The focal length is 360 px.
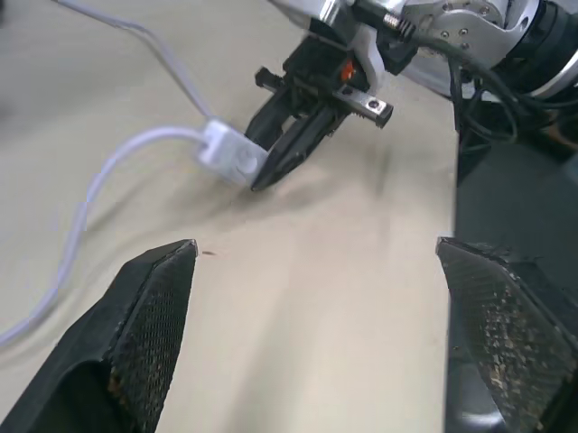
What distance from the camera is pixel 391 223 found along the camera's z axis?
301 mm

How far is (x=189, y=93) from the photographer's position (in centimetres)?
30.5

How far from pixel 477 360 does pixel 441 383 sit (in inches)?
6.13

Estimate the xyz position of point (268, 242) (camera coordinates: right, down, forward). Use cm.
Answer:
(-1.3, 1.6, 23.7)

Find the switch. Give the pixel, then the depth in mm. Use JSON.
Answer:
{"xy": [233, 158], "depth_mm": 197}

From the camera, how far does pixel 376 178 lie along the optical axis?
337 millimetres

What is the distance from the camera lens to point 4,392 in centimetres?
13.6

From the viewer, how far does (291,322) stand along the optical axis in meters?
0.205

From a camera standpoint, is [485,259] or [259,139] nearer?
[485,259]

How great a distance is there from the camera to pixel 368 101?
216mm

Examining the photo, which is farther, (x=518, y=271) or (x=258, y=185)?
(x=258, y=185)

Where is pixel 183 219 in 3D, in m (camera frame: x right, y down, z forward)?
(-0.065, 0.001, 0.220)

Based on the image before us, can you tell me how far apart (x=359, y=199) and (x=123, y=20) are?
0.934 feet

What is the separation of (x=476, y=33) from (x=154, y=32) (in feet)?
0.947

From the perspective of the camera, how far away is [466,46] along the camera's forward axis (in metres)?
0.246

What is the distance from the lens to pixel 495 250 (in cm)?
8.1

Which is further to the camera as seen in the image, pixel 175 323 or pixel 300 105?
pixel 300 105

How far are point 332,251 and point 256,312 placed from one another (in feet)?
0.258
